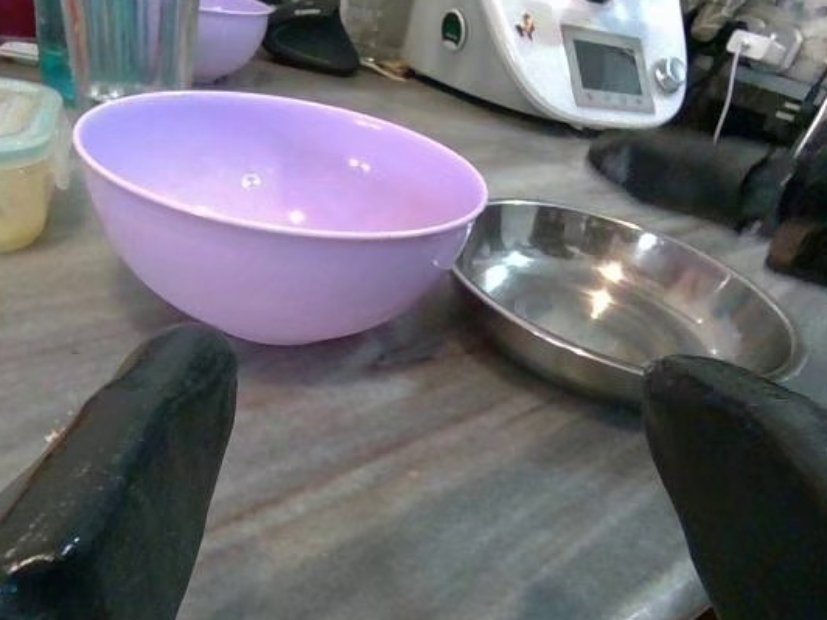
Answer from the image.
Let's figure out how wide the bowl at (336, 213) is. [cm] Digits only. 12.0
